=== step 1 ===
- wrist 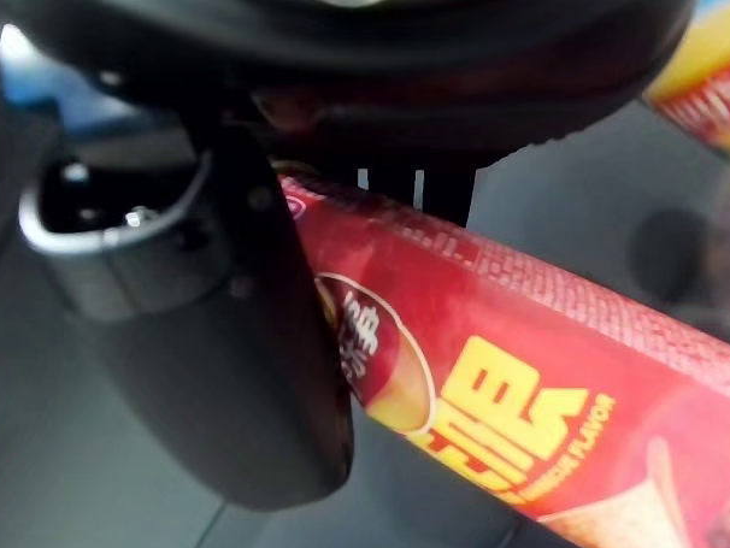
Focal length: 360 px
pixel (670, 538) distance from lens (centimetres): 6
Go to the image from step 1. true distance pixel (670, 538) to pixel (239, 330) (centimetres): 8
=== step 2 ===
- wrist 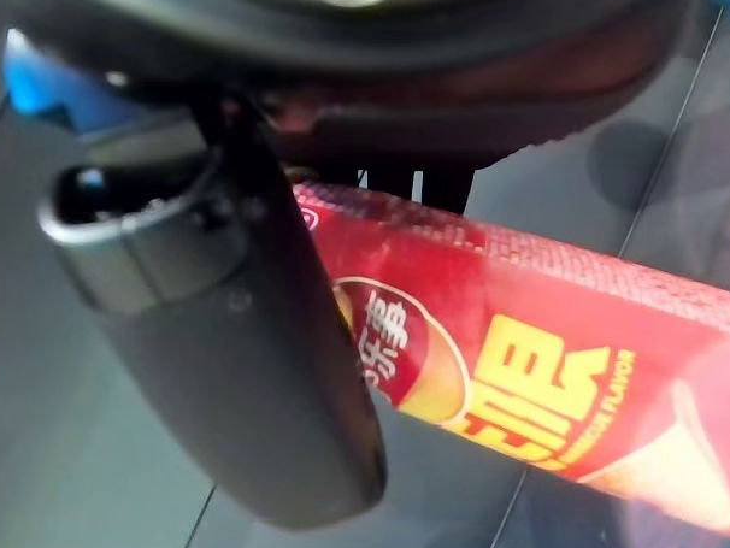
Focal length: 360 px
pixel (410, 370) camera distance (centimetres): 8
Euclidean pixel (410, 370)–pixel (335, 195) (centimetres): 5
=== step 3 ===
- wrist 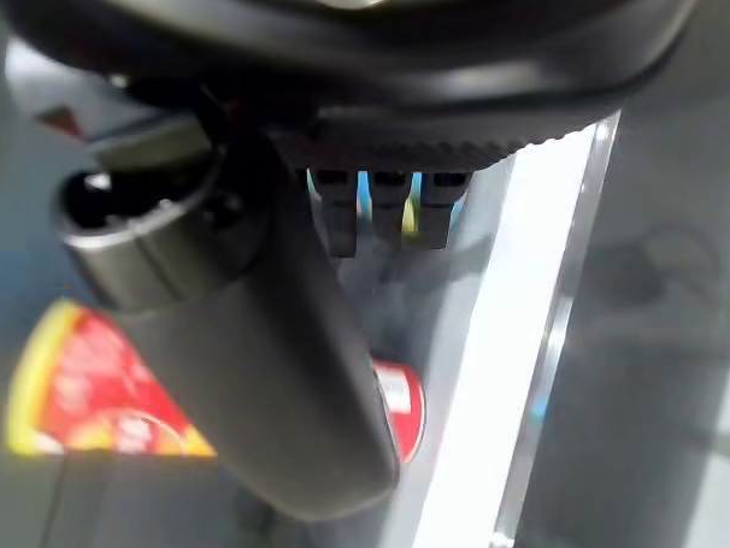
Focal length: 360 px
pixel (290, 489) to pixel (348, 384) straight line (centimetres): 3
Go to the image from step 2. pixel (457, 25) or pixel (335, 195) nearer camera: pixel (457, 25)
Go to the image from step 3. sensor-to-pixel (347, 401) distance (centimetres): 7
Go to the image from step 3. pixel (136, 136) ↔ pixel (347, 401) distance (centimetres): 6
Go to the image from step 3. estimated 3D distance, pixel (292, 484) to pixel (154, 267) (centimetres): 6
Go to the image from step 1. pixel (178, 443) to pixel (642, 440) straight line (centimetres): 9
